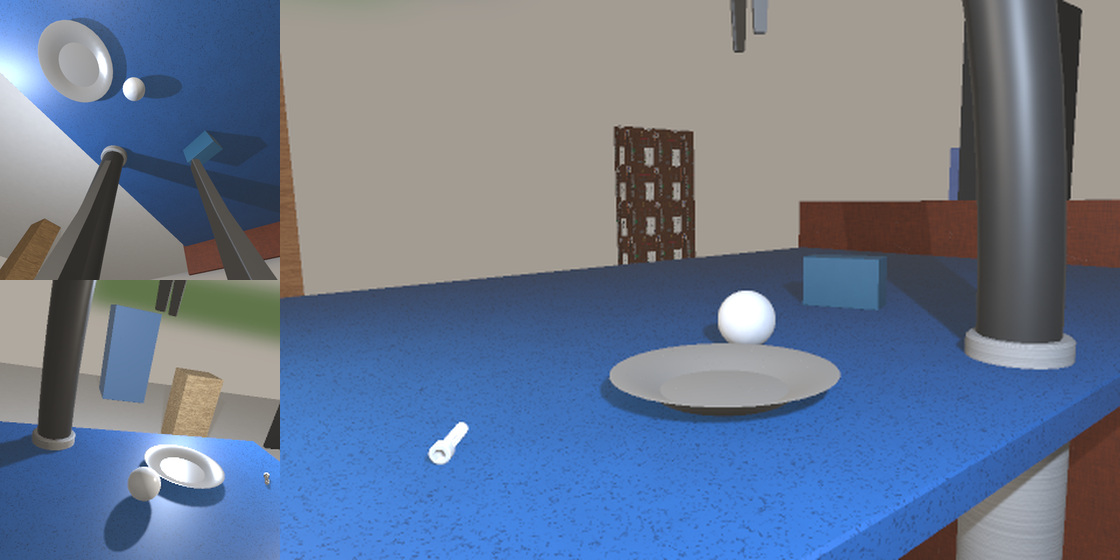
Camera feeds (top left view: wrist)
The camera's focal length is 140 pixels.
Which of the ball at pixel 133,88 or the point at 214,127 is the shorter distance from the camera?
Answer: the ball at pixel 133,88
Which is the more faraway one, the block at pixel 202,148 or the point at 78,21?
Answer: the block at pixel 202,148
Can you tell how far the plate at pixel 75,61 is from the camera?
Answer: 35.1 centimeters
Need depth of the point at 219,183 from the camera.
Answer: 55.2 centimeters
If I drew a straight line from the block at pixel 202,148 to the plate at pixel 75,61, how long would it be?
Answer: 41.1 centimeters
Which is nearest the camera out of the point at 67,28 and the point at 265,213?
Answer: the point at 67,28
